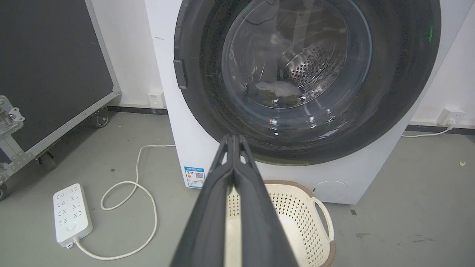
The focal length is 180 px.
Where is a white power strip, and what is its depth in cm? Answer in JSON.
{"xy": [73, 224], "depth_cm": 56.1}
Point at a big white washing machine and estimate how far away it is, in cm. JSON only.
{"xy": [302, 74], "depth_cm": 41.9}
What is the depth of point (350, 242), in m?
0.544
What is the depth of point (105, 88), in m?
1.018
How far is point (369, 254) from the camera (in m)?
0.513
